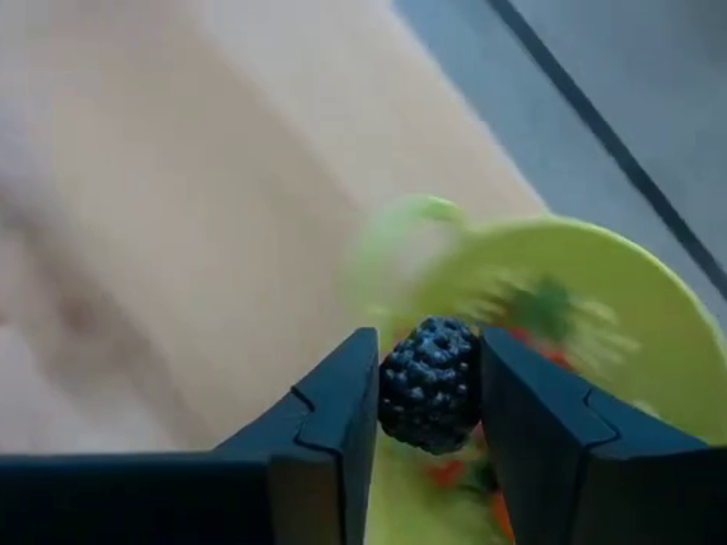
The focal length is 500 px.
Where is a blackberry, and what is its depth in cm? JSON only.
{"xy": [433, 383], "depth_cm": 9.7}
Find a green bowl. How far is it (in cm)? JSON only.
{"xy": [620, 295], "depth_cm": 20.4}
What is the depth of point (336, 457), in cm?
6.1
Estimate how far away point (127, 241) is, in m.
0.21
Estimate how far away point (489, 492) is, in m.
0.20
